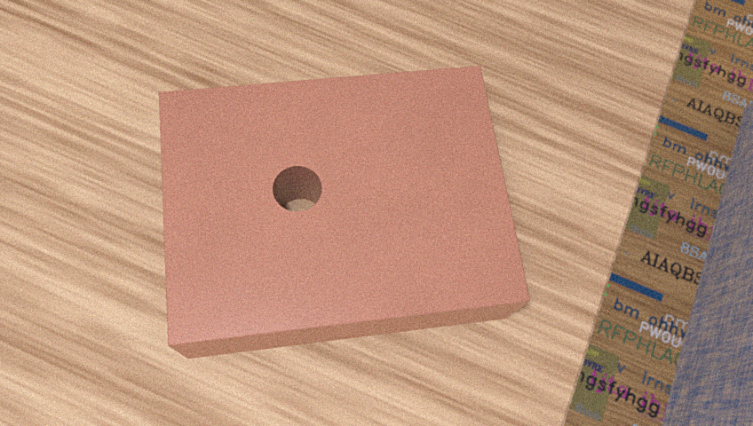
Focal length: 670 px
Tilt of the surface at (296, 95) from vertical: 90°
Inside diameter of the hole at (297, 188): 2.5 cm
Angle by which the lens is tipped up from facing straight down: 20°
